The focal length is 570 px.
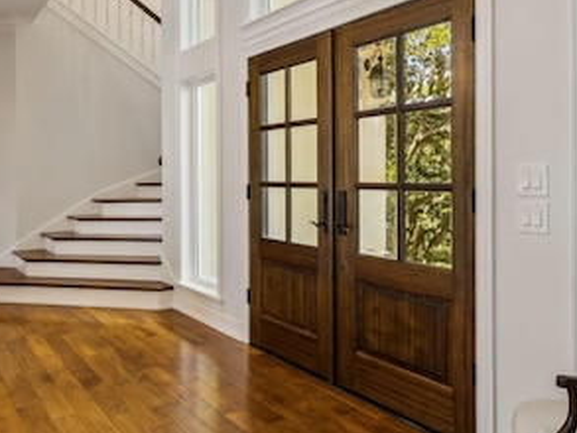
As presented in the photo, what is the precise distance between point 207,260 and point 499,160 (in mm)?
2935

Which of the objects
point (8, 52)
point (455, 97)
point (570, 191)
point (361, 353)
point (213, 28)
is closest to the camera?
point (570, 191)

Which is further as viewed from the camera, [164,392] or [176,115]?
[176,115]

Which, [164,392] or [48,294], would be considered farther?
[48,294]

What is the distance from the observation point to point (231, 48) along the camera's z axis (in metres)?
4.00

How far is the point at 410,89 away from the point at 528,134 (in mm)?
682

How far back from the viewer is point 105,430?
2599 mm

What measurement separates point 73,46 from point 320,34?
4217mm

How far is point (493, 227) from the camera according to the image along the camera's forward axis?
7.70 ft

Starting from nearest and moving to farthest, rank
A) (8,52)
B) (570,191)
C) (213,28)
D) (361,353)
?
(570,191) < (361,353) < (213,28) < (8,52)

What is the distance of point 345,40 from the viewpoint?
3.03 m

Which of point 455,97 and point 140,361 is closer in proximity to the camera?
point 455,97

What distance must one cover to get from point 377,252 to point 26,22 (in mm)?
5030

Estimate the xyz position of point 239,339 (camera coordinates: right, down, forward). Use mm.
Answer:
(-356, 857, 4055)

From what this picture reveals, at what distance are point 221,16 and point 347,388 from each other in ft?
8.79

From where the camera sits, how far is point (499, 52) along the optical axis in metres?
2.28

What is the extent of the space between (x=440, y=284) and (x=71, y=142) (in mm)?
5043

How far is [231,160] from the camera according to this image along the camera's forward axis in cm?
407

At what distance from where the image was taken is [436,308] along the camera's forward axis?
2624mm

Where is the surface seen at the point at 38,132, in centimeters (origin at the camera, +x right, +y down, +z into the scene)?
(-279, -94, 618)

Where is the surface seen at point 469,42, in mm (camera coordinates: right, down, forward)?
(740, -723, 2389)

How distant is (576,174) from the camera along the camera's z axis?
6.75 feet

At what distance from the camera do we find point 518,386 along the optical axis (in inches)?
89.9
